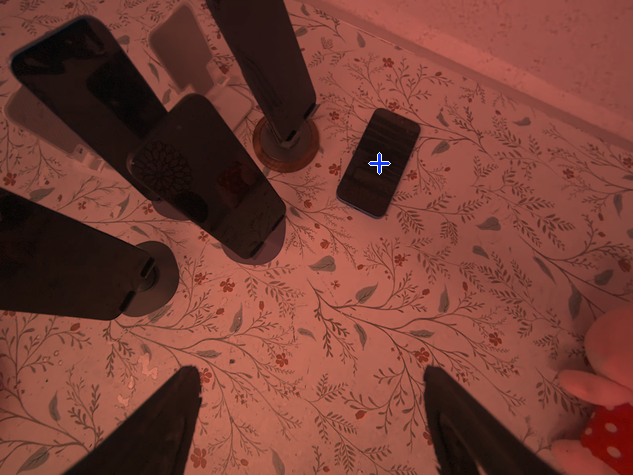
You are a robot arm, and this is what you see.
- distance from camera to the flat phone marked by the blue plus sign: 36 cm.
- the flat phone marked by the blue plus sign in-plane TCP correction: 10 cm right; 0 cm up.
